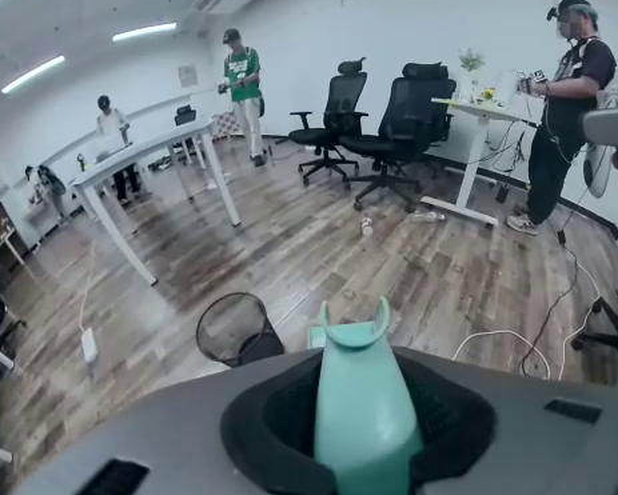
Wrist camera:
So which is further, pixel x=391, y=310 or pixel x=365, y=114?
=> It's pixel x=365, y=114.
Is the distance from the camera to pixel x=200, y=231 smaller than the distance from the camera to pixel x=306, y=167? Answer yes or no.
=> yes
If I'm looking through this camera, how far away is pixel x=530, y=260?
=> The depth is 778 mm.
What's the depth of pixel x=175, y=326 in this frame?
=> Its depth is about 928 mm.
